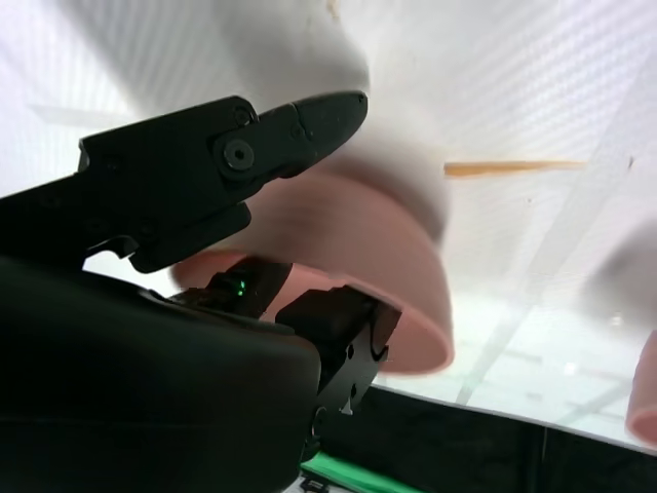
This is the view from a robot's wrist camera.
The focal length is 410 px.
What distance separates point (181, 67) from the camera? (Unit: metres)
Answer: Looks like 0.157 m.
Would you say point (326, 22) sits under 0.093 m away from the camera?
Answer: no
